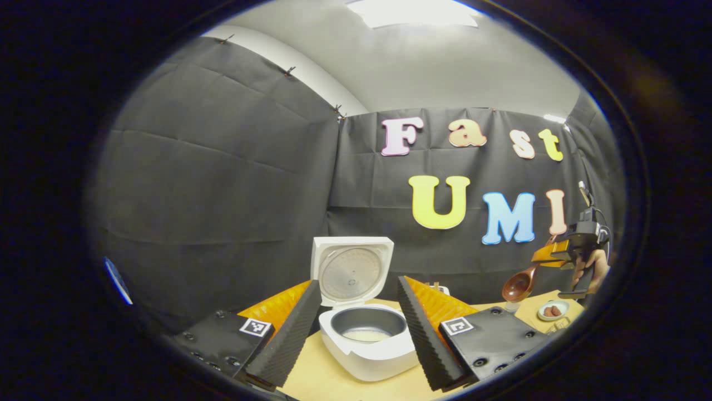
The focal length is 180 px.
From this vantage point, how far off is the surface at <351, 223>? -> 114.0 cm
Camera-to-surface at <482, 251> range? -> 75.1 cm
Measure how far the surface at <355, 223> and the surface at <351, 223> are from each other. -> 2.8 cm
